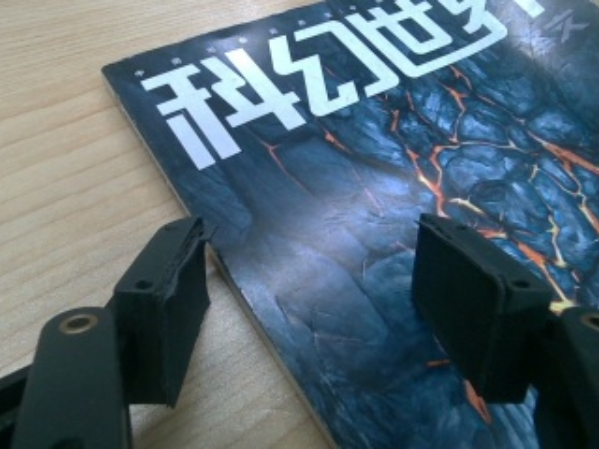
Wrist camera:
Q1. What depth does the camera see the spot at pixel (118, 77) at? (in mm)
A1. Maybe 130 mm.

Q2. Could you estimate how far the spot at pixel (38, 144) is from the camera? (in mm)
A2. It's roughly 121 mm from the lens.

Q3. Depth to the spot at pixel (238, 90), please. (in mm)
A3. 136 mm from the camera.

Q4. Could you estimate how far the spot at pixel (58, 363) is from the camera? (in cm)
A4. Around 5.3 cm.

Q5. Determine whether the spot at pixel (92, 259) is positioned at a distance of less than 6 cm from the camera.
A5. no

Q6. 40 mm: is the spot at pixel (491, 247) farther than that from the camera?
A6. yes

